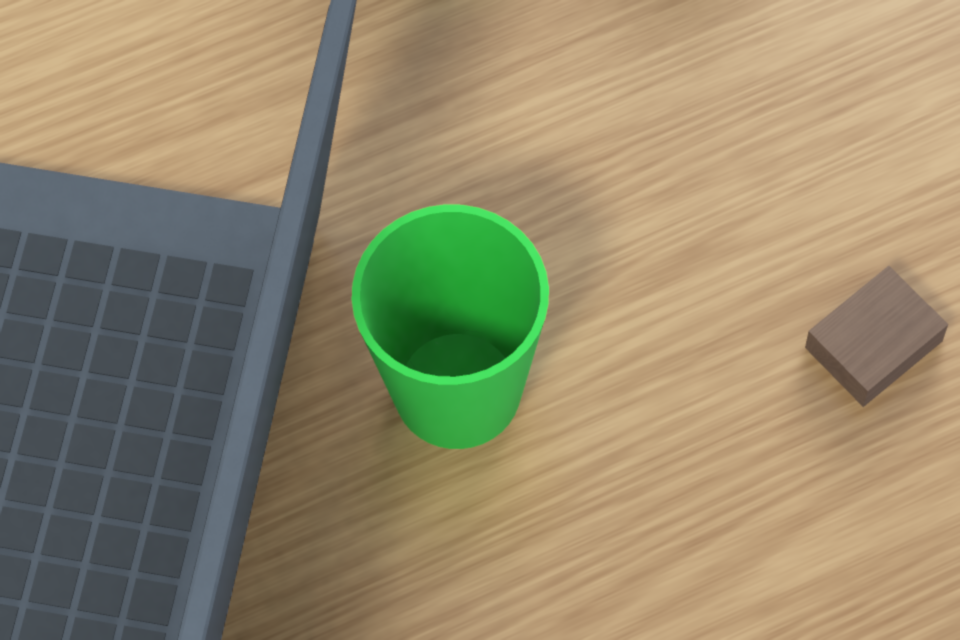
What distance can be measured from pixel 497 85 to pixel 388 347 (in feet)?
0.466

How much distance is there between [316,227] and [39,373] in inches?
4.87

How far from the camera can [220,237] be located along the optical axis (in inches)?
44.07

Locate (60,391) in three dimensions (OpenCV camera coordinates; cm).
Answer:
(-16.3, 2.8, 109.3)

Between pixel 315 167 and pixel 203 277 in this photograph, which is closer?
pixel 315 167

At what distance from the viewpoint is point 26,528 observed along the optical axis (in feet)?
3.513

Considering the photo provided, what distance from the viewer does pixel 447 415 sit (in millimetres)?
1046

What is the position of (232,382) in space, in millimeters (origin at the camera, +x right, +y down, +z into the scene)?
(-96, 24, 1094)

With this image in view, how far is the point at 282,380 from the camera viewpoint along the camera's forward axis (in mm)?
1107

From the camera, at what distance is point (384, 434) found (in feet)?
3.599

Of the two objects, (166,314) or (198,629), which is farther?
(166,314)

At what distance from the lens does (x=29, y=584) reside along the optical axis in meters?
1.063

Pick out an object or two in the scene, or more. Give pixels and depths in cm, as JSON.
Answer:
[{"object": "block", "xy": [876, 336], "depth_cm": 109.1}]

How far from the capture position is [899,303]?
1.096 metres

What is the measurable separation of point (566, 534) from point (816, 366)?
121 mm

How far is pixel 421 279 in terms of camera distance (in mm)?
1068

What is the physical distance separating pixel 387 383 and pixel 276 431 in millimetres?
72

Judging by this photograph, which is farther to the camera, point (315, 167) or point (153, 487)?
point (153, 487)
